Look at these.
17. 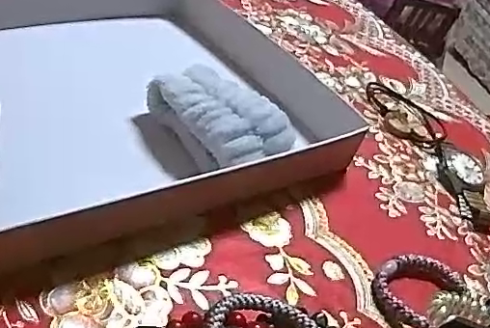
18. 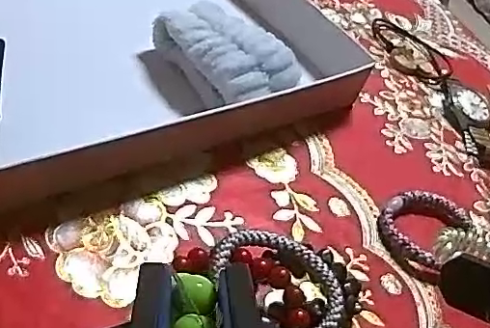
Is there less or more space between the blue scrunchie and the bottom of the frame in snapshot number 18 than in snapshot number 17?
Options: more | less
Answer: more
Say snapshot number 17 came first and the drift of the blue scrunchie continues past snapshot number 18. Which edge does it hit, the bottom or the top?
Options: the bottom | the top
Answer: the top
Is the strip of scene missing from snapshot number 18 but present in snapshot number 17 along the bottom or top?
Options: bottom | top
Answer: top
